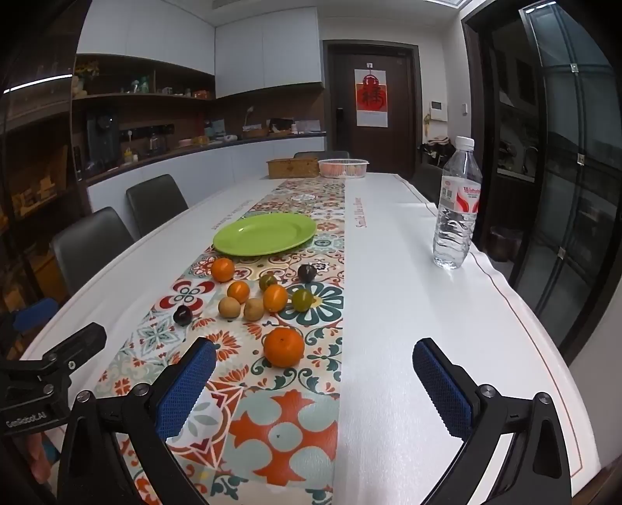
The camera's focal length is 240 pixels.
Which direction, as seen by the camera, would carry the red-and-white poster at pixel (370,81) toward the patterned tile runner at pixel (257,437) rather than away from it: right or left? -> left
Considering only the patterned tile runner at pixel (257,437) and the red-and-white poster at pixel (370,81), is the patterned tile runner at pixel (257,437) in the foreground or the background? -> the foreground
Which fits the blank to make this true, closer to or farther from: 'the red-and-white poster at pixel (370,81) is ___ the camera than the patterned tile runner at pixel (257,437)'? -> farther from
